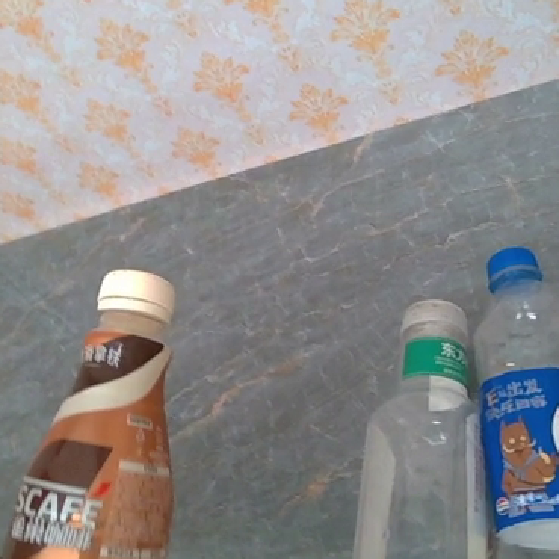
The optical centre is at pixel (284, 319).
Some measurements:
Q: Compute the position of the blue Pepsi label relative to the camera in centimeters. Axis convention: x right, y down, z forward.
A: (12.3, 6.7, 26.6)
